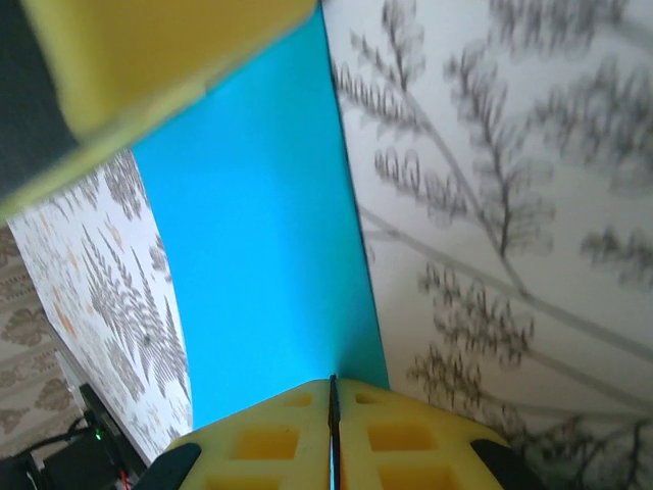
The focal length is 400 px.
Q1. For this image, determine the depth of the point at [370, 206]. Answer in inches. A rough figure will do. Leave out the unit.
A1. 3

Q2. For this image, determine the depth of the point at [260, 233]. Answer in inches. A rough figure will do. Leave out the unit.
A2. 4

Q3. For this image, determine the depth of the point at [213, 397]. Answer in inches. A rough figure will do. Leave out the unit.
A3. 6

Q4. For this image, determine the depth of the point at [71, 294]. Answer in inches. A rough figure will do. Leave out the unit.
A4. 13

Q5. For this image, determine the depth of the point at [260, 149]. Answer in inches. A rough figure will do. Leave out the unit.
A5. 3

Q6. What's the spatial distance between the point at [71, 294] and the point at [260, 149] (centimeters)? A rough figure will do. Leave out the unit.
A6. 33

